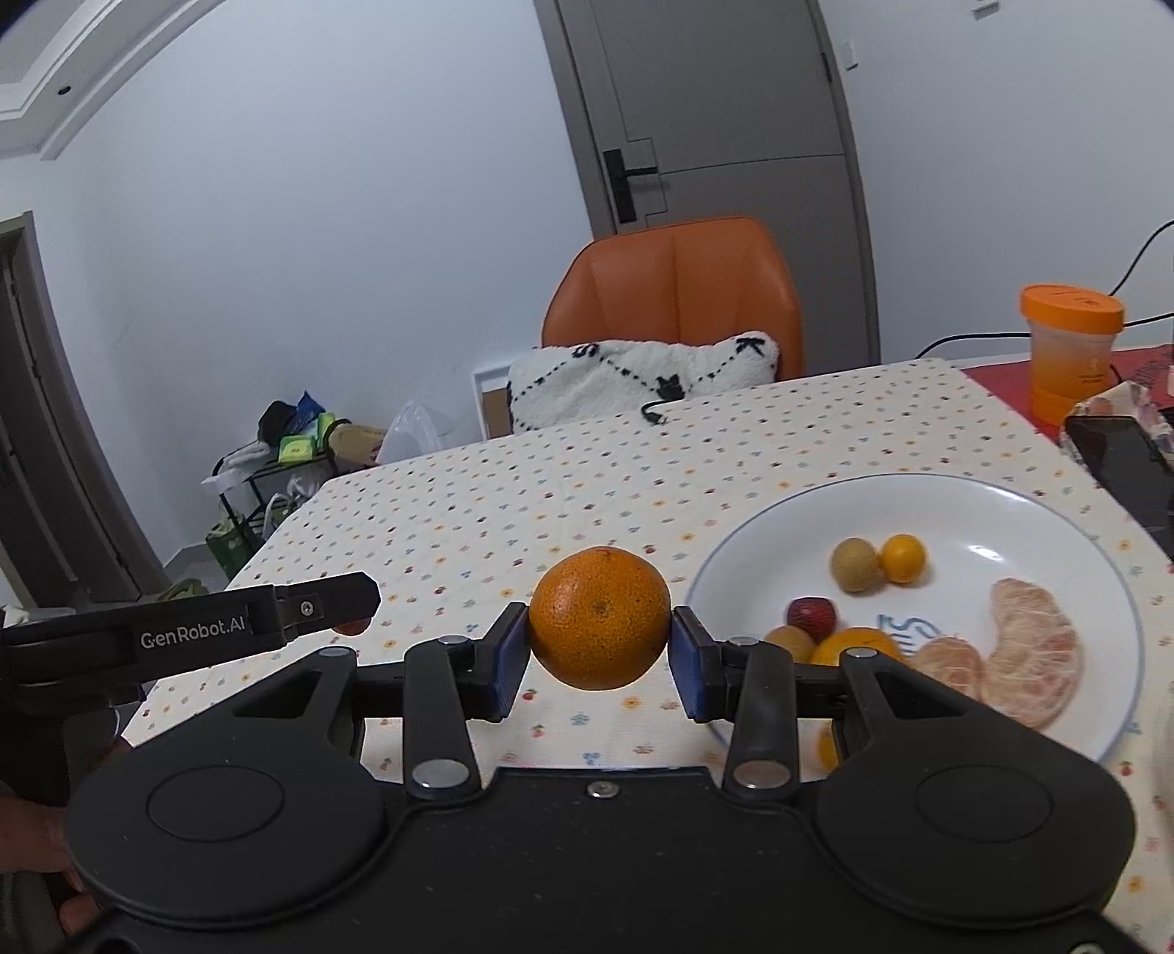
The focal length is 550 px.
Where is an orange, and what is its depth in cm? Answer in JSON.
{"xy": [601, 604], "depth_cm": 13.0}
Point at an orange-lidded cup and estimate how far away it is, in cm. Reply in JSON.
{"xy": [1057, 379], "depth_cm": 33.2}
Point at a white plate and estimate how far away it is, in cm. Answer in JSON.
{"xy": [980, 534], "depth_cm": 24.0}
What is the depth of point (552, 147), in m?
1.458
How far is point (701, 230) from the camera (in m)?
0.918
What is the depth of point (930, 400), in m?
0.433
